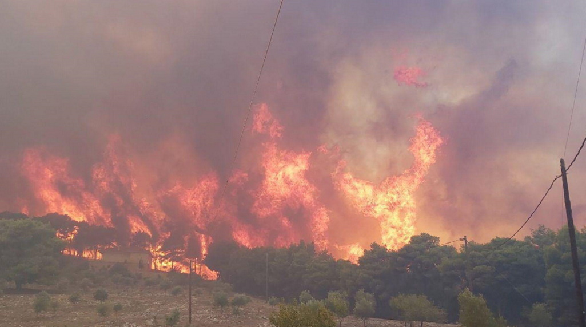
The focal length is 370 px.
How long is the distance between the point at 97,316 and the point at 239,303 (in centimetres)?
2651

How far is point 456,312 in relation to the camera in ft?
247

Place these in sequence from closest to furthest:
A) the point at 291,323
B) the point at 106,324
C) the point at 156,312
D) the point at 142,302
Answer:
the point at 291,323 < the point at 106,324 < the point at 156,312 < the point at 142,302

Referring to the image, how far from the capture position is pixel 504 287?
70125 millimetres

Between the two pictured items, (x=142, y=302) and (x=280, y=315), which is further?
(x=142, y=302)

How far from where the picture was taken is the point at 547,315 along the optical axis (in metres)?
59.6

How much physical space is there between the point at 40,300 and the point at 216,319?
94.1 feet

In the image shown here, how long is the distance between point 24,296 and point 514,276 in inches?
3894

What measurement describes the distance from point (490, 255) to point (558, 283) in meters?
14.1

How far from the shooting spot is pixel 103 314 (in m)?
60.7

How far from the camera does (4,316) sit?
197 feet

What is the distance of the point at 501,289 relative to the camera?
231 ft

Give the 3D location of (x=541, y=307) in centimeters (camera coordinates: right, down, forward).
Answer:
(4031, 2331, 6072)

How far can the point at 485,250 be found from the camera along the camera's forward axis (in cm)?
7569

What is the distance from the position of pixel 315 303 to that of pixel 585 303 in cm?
4851

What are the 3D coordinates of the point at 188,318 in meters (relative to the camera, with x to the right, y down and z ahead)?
(-17.45, 25.93, 62.81)

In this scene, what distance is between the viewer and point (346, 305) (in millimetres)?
62688

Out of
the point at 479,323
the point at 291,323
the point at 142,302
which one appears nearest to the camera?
the point at 291,323

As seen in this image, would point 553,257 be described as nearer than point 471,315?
No

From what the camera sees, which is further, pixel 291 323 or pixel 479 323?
pixel 479 323

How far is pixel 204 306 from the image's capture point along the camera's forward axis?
7994 centimetres

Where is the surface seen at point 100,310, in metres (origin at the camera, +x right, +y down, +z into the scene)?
(-30.98, 23.65, 60.41)

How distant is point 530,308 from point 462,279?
38.7 feet
